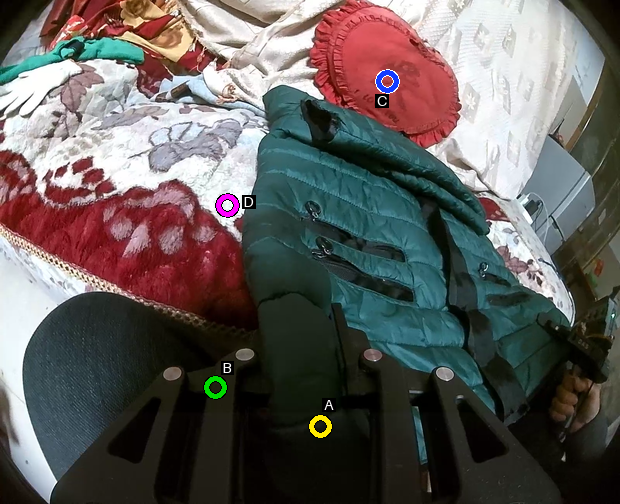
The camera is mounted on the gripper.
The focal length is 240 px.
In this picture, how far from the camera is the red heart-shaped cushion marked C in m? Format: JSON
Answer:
{"estimate_m": 0.43}
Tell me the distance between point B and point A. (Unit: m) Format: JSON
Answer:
{"estimate_m": 0.04}
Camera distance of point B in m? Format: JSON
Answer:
{"estimate_m": 0.06}
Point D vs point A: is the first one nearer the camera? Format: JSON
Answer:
{"estimate": false}
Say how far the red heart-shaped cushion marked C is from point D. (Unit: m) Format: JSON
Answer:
{"estimate_m": 0.50}
